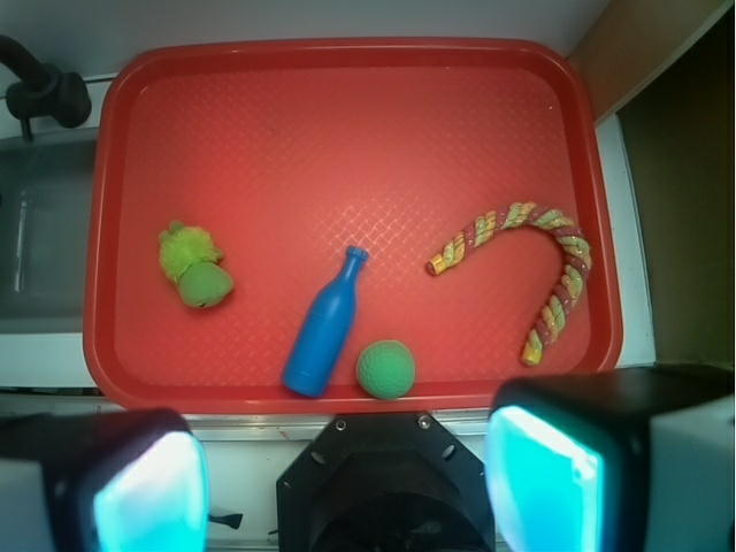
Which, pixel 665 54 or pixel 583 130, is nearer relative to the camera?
pixel 665 54

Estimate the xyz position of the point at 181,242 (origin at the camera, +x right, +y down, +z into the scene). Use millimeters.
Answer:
(-121, -28, 269)

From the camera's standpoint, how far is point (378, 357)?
0.857ft

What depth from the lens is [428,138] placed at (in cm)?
31.7

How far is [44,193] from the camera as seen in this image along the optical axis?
29.9 cm

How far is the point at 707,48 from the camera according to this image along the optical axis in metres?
0.24

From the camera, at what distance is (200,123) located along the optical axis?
12.16 inches

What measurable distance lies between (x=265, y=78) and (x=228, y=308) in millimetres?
197

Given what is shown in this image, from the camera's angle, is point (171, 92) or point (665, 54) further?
point (171, 92)

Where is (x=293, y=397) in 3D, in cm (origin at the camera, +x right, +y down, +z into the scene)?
(-4.0, 8.3, 27.1)

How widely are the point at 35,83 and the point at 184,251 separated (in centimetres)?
18.6

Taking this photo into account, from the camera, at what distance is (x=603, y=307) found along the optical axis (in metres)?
0.30

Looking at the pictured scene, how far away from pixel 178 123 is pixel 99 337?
182mm

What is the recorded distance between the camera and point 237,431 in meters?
0.28

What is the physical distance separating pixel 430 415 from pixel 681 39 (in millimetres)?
314

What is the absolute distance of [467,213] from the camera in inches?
12.15

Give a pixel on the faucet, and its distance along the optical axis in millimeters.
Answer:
(39,85), 272 millimeters
